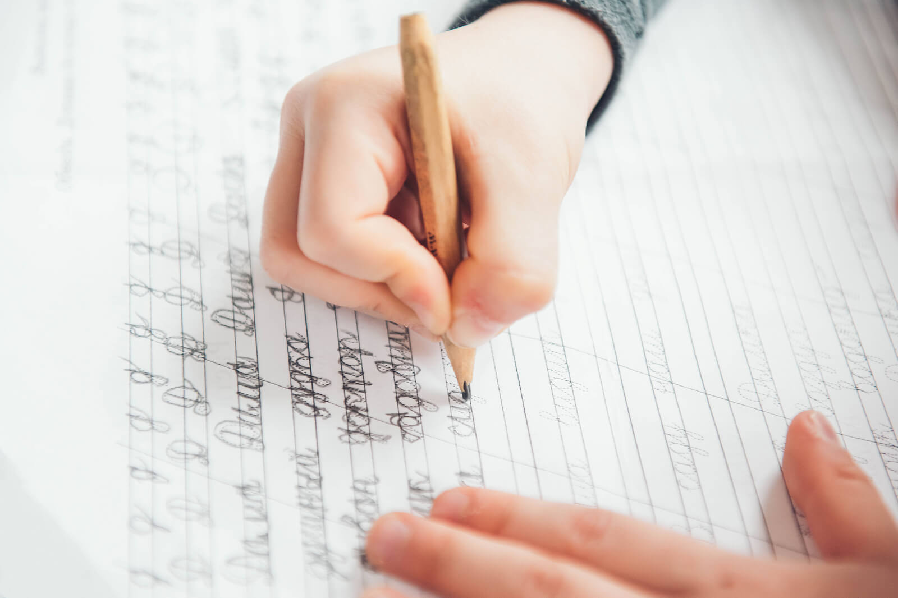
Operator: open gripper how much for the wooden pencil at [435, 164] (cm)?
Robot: 0.9 cm.
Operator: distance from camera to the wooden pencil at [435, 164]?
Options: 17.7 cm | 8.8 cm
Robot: 17.7 cm
